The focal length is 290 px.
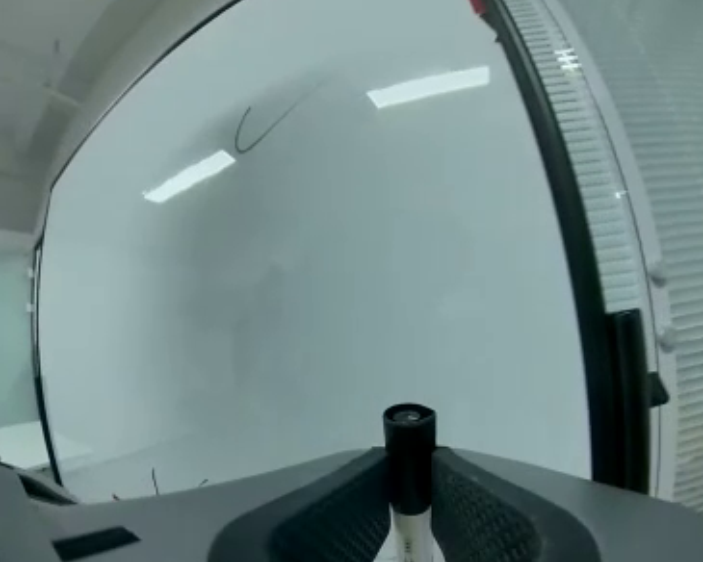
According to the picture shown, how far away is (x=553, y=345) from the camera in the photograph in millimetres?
144

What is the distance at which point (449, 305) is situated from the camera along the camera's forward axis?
0.581 ft

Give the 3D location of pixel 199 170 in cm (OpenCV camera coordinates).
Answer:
(-17.6, -12.5, 32.0)

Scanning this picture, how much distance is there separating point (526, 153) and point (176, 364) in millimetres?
377

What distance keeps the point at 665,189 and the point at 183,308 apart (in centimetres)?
69.6

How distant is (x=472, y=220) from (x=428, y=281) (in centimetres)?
5.0

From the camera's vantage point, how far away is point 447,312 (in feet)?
0.581

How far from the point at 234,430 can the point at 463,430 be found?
0.207 metres

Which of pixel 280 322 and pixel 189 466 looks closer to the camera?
pixel 280 322

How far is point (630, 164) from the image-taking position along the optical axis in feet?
1.067

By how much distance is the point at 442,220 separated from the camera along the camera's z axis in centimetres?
18.6

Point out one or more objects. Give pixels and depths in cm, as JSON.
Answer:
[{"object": "marker", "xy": [407, 553], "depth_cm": 8.9}]

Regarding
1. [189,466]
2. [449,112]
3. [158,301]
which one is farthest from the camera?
[158,301]

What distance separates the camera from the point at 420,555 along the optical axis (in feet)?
0.286

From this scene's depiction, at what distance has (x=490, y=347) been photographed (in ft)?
0.531

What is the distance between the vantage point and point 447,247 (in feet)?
0.598

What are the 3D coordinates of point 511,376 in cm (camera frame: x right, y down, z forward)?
(9.6, 5.9, 15.3)

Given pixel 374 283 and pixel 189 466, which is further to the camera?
pixel 189 466
